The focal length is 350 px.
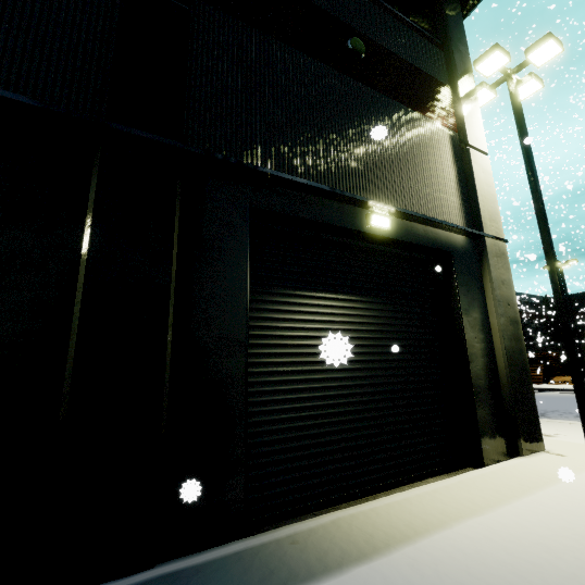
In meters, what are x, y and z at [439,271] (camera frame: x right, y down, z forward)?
(3.14, -0.48, 7.25)

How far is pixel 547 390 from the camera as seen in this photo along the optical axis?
24.7 m

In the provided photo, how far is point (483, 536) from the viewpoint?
390 cm

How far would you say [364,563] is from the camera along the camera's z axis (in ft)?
11.6

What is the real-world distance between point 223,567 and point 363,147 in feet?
22.8

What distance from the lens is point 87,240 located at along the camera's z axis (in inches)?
156

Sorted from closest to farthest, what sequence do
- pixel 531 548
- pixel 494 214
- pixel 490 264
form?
pixel 531 548, pixel 490 264, pixel 494 214

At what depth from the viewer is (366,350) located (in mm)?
6341

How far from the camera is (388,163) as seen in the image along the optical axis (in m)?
7.23

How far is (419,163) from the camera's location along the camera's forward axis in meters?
7.79

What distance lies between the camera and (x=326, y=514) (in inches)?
187

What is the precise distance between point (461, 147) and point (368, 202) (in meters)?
4.53

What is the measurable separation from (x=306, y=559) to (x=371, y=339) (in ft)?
11.8

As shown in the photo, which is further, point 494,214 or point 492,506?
point 494,214

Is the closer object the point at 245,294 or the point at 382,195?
the point at 245,294

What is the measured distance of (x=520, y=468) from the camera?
6.36 m

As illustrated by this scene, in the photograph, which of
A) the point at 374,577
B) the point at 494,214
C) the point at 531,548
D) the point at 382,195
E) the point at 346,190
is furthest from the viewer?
the point at 494,214

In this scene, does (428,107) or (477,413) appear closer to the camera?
(477,413)

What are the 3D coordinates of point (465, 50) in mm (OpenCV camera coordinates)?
(5142, -7205, 9798)

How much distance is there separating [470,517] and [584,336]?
44.2m

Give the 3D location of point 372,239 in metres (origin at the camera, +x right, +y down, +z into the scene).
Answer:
(1.60, -1.08, 6.85)

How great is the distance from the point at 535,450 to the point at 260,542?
21.3ft

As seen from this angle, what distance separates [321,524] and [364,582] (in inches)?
51.3
